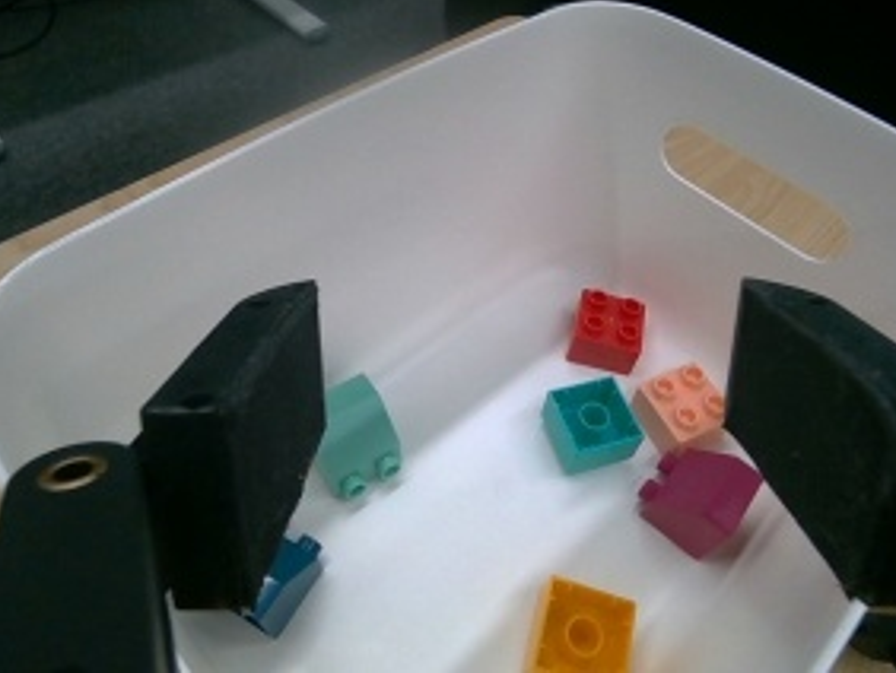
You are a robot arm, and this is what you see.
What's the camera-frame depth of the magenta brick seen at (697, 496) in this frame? 26.4 cm
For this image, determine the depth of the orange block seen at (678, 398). 30.2 cm
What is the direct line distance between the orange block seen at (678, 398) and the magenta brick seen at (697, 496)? 5.0 cm
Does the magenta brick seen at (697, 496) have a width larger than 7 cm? no
